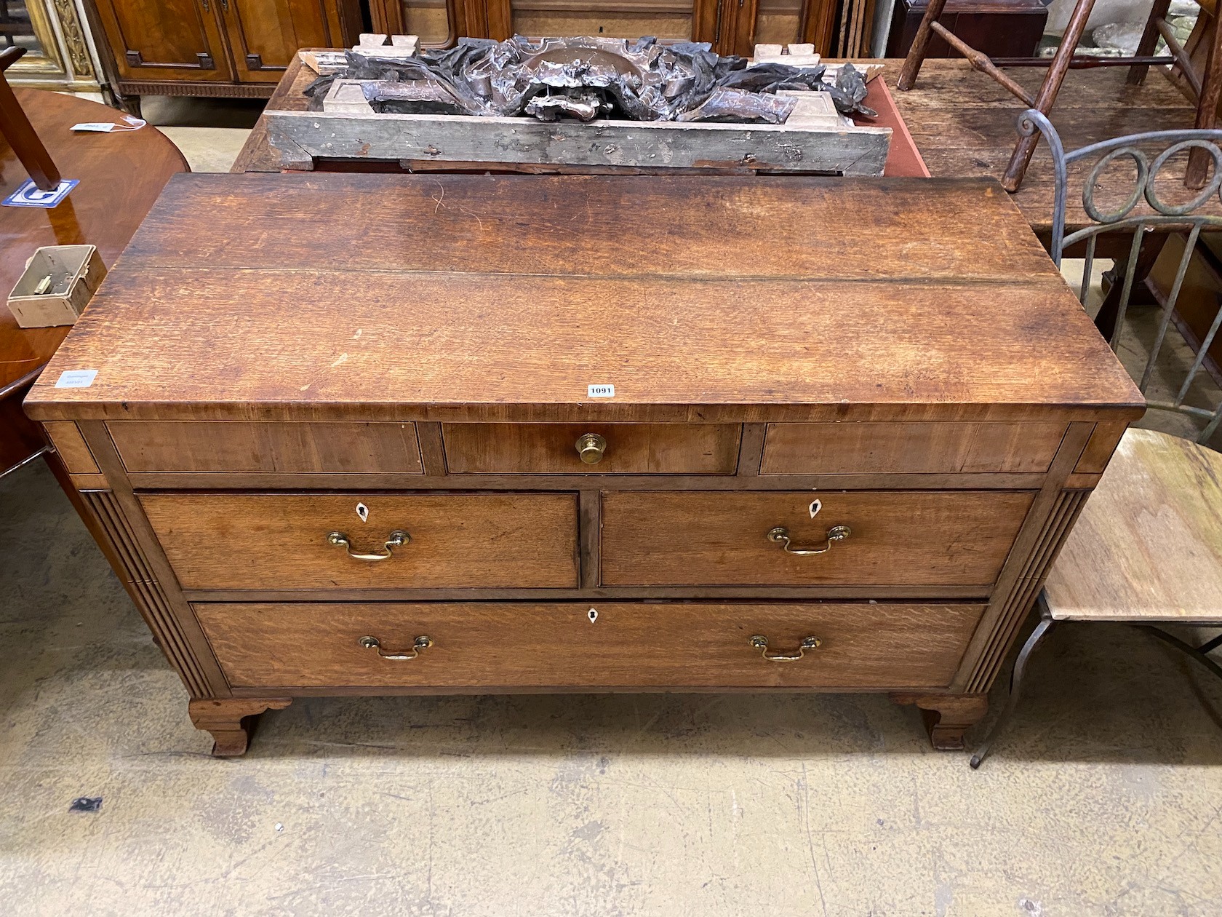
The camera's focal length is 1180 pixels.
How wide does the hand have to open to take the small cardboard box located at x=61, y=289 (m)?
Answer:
0.1
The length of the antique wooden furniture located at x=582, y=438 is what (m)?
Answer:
1.4
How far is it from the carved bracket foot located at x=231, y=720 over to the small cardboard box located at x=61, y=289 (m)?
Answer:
0.7
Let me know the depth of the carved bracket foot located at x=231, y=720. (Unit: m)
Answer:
1.8
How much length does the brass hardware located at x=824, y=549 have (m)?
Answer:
0.1
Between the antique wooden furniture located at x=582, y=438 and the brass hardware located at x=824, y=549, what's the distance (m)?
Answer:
0.4
